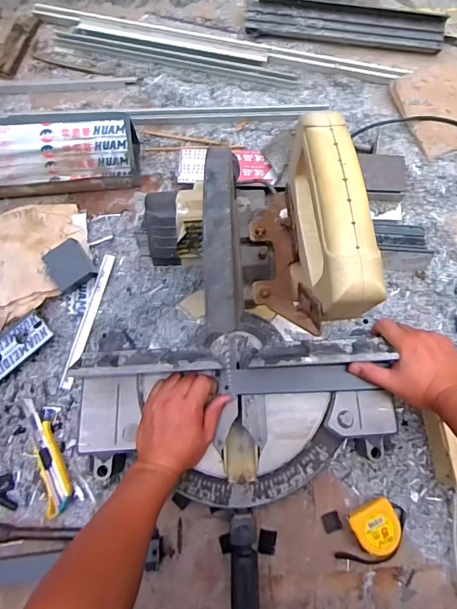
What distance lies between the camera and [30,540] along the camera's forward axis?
2.459 ft

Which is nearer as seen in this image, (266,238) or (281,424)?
(266,238)

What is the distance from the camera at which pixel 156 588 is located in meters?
0.715

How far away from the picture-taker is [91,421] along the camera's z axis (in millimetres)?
694

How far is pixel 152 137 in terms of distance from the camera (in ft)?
2.709

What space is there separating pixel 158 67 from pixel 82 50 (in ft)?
0.571

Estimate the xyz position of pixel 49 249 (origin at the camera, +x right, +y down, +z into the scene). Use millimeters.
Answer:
(-329, -107, 801)

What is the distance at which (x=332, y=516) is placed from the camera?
72.3cm

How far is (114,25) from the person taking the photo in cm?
86.7

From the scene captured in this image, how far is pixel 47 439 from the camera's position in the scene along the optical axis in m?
0.756

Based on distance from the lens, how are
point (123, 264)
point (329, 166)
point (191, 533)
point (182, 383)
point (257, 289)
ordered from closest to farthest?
point (329, 166) < point (257, 289) < point (182, 383) < point (191, 533) < point (123, 264)

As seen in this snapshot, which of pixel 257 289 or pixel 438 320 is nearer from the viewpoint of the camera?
pixel 257 289

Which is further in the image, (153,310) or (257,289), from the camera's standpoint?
(153,310)

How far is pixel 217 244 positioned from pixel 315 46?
756mm

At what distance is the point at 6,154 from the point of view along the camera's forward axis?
2.462 feet

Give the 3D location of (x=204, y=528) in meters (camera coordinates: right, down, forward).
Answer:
(-0.033, 0.343, 0.732)

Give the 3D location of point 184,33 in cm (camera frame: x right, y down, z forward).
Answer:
(-9.8, -59.9, 85.7)

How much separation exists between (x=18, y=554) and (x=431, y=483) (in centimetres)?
65.6

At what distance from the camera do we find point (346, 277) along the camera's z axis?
0.868 feet

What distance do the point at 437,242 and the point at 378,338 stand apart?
25.7 centimetres

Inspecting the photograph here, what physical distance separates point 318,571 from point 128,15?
1133 millimetres

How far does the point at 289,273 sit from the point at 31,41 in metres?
0.850

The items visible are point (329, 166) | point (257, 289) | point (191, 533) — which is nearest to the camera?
point (329, 166)
